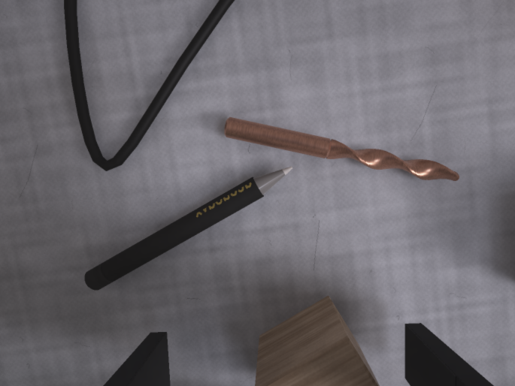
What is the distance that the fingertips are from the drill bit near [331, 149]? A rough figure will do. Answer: 9 cm
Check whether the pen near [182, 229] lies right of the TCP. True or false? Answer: false
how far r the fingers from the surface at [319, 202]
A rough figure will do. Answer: 7 cm
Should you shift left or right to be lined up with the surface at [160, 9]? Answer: left
